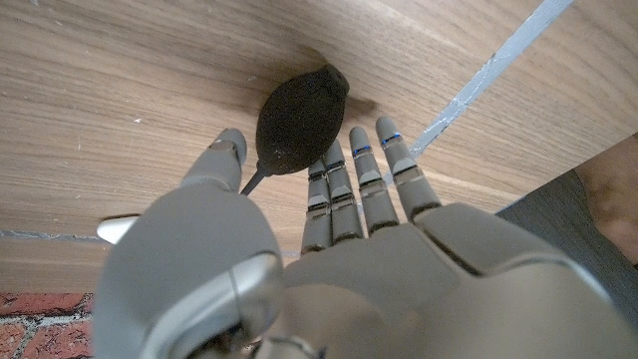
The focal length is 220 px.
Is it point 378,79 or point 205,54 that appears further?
point 378,79

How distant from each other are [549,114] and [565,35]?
75mm

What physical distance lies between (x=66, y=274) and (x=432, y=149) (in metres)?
0.599

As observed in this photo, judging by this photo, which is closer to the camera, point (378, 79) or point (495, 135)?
point (378, 79)

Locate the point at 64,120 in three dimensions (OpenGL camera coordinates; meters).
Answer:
(-0.191, 0.046, -0.170)

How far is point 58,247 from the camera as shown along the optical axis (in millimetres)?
314

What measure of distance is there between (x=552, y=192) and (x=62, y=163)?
5.548 ft

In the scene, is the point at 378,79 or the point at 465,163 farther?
the point at 465,163

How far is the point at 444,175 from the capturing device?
258mm

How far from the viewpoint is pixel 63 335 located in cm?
42.5

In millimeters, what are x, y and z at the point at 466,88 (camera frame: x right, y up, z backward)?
(121, 71, -177)

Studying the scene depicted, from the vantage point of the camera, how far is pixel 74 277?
398 millimetres

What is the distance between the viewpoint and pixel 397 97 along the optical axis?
0.178 meters

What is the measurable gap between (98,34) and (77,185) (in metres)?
0.167

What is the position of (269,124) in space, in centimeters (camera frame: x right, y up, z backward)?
(-3.0, 3.9, -15.2)

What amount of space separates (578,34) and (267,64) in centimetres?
21.4

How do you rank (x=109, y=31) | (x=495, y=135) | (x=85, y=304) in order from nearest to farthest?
(x=109, y=31) < (x=495, y=135) < (x=85, y=304)

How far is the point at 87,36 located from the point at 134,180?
0.131 m

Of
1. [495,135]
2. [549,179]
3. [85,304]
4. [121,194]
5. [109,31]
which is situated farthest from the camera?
[85,304]

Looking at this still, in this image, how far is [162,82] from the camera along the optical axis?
0.154 m

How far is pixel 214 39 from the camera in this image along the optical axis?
137mm

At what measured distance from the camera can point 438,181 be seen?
0.879 feet

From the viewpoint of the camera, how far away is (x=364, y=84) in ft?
0.548
